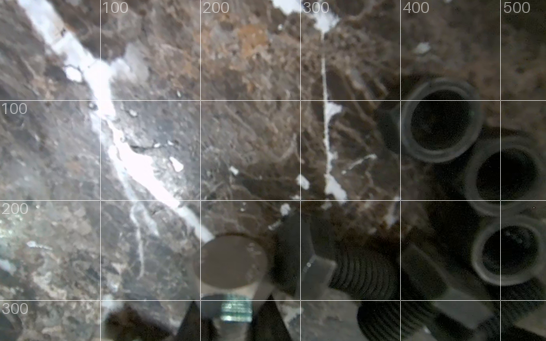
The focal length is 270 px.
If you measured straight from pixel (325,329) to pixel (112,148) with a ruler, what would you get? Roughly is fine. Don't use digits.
ten centimetres
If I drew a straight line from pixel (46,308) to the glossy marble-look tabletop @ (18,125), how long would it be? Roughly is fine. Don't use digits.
seven centimetres
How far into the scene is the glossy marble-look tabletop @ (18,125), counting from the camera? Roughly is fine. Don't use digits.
eight centimetres
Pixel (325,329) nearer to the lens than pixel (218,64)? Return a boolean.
false
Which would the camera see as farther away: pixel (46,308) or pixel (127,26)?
pixel (46,308)
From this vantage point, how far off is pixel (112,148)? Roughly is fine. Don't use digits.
eight centimetres
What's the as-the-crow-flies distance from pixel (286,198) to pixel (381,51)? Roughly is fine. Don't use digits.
five centimetres
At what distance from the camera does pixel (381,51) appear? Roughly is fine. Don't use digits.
eight centimetres
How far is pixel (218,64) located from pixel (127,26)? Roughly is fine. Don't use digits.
three centimetres
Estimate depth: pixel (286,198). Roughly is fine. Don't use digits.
nine centimetres
